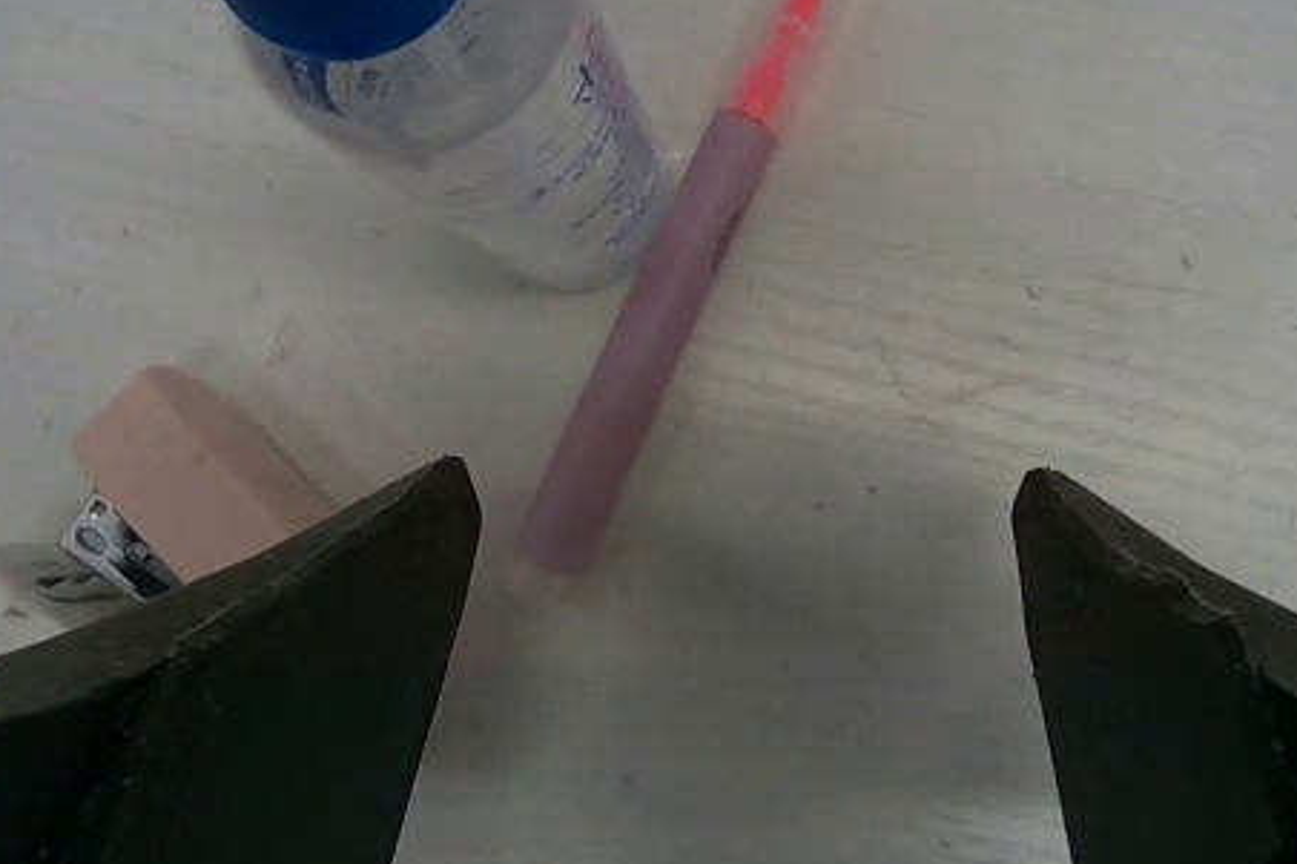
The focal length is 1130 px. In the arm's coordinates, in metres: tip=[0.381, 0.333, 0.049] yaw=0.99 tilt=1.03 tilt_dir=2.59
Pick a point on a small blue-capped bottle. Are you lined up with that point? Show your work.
Small blue-capped bottle: pixel (408, 4)
Spot straight below the gripper: (760, 504)
Gap right in the image ≈ -0.021 m
Gap up in the image ≈ 0.038 m
Image right, in the arm's axes = (cos(yaw), sin(yaw)) = (cos(0.99), sin(0.99)) = (0.549, 0.836)
Image up, in the arm's axes = (-sin(yaw), cos(yaw)) = (-0.836, 0.549)
Move = gap right × image right + gap up × image up = -0.021 × (0.549, 0.836) + 0.038 × (-0.836, 0.549) = (-0.043, 0.003) m
Goal = tip + move = (0.381, 0.333) + (-0.043, 0.003) = (0.338, 0.336) m
Distance to move = √((-0.043)² + 0.003²) = 0.043 m
Lined up (within 0.02 m)? 0.043 ≥ 0.02, so no
